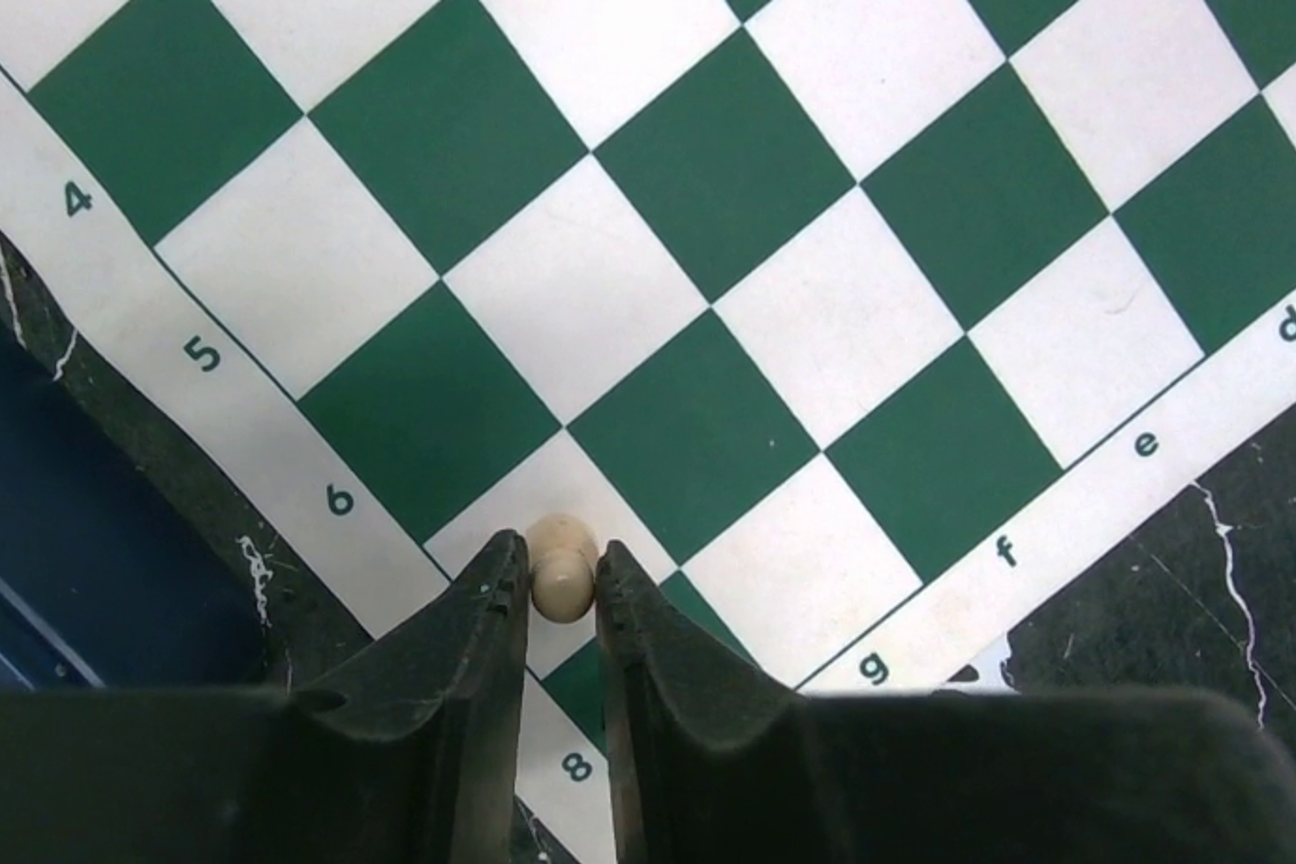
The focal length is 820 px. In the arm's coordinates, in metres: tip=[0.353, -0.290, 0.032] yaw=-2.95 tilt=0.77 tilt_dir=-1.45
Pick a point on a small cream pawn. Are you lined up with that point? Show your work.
Small cream pawn: at (560, 543)
Spot straight below the gripper: (558, 555)
Offset right in the image ≈ 0.000 m
Offset up in the image ≈ 0.002 m
Image right, in the arm's axes = (cos(yaw), sin(yaw)) = (cos(-2.95), sin(-2.95)) = (-0.982, -0.190)
Image up, in the arm's axes = (-sin(yaw), cos(yaw)) = (0.190, -0.982)
Move = offset right · image right + offset up · image up = 0.000 · (-0.982, -0.190) + 0.002 · (0.190, -0.982) = (0.000, -0.002) m
Goal = tip + move = (0.353, -0.290) + (0.000, -0.002) = (0.353, -0.292) m
Distance to move = √(0.000² + (-0.002)²) = 0.002 m
Lined up (within 0.02 m)? 0.002 < 0.02, so yes
